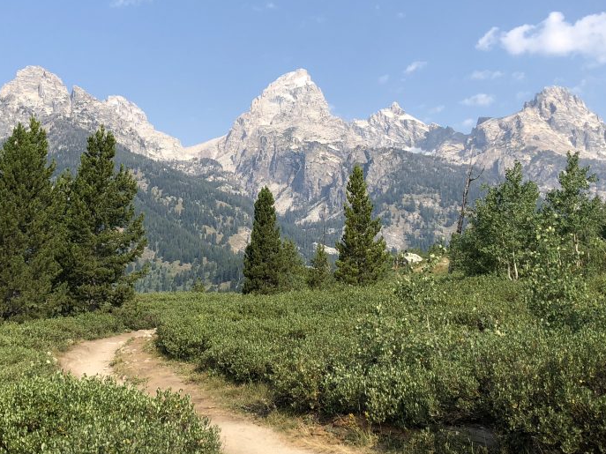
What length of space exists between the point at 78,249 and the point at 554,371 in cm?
3016

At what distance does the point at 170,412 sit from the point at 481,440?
6.21 m

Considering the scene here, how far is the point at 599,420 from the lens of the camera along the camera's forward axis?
9.14 meters

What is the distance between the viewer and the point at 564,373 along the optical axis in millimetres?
9704

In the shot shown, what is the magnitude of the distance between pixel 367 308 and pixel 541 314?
30.3ft

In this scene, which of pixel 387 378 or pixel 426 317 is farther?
pixel 426 317

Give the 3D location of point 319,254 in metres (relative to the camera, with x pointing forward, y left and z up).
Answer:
(67.65, -1.89, -3.29)

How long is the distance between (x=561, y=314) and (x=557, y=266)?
1885 mm

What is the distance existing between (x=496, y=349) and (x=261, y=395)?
7473 mm

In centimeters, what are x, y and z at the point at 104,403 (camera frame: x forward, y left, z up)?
(988, 377, -328)

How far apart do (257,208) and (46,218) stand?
20.3 m

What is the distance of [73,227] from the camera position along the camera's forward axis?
34224 mm

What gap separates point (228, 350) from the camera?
1898 cm

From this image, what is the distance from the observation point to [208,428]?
1095 centimetres

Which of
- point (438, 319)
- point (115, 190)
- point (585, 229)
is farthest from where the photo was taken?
point (585, 229)

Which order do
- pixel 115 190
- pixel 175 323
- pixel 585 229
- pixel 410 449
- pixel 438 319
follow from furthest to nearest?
pixel 585 229
pixel 115 190
pixel 175 323
pixel 438 319
pixel 410 449

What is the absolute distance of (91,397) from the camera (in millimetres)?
10118

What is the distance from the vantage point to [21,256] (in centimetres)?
3114

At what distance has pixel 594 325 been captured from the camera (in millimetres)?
14807

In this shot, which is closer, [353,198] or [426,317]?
[426,317]

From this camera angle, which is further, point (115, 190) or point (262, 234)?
point (262, 234)

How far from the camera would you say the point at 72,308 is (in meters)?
33.9

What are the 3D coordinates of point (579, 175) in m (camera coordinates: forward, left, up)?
(40.29, -20.42, 4.00)
